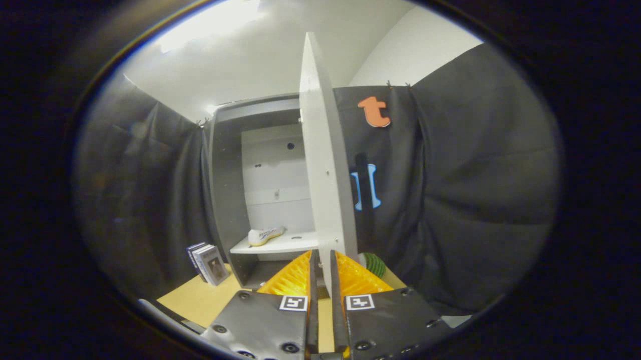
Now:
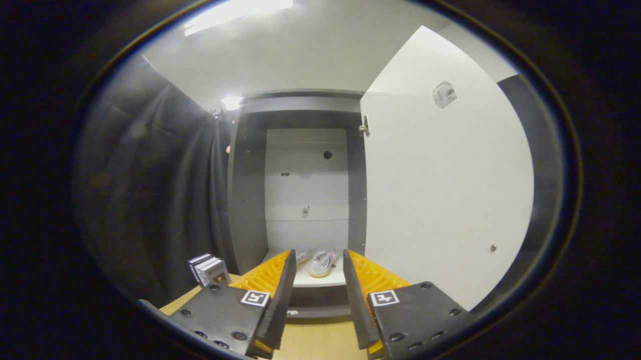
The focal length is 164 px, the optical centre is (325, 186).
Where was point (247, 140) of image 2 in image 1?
[223, 142]
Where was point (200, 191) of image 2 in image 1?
[194, 190]
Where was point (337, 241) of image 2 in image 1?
[304, 217]
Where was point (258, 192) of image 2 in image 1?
[236, 182]
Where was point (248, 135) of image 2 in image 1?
[224, 138]
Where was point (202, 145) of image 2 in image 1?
[192, 151]
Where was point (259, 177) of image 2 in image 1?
[237, 170]
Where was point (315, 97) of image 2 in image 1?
[267, 103]
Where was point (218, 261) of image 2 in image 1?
[212, 247]
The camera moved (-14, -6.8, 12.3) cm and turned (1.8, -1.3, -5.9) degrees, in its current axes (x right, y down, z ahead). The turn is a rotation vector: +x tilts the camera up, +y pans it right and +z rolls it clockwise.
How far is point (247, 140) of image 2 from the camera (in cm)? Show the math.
Match in image 1: (223, 142)
Lens distortion: too large to triangulate
Depth: about 44.2 cm
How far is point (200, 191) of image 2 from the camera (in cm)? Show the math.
Match in image 1: (194, 190)
Lens distortion: too large to triangulate
Depth: about 80.7 cm
